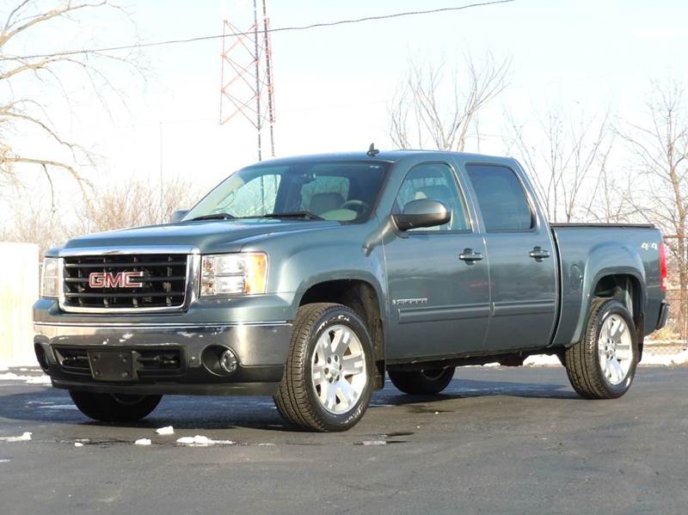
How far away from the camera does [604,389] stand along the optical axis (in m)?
10.2

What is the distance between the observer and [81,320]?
8062 mm

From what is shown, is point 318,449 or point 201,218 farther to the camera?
point 201,218

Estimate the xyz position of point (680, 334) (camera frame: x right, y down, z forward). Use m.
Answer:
(5.26, 1.20, 19.91)

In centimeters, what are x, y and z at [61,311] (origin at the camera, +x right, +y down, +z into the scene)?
(-184, 35, 830)

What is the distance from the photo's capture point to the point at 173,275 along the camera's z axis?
7.82 m

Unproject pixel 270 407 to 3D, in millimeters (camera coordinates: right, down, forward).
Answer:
(-580, 1179, 10039)

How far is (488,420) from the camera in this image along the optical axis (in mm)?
8914

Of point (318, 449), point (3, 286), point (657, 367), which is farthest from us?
point (3, 286)

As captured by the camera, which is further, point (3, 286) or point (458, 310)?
point (3, 286)

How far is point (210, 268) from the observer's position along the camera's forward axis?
7.71 m

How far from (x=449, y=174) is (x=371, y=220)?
1161 mm

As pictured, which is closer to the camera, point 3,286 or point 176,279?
point 176,279

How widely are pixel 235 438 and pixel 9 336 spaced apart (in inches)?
525

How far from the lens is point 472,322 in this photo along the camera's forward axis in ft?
30.0

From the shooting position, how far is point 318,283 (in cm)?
806

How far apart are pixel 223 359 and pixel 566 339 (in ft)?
11.4

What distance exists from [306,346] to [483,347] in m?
1.98

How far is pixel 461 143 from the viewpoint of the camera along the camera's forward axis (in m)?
30.9

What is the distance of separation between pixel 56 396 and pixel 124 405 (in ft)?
7.83

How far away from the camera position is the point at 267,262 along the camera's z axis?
7.73m

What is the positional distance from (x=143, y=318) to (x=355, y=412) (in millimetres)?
1490

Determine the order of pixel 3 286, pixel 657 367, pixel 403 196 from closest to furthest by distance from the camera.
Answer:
pixel 403 196, pixel 657 367, pixel 3 286
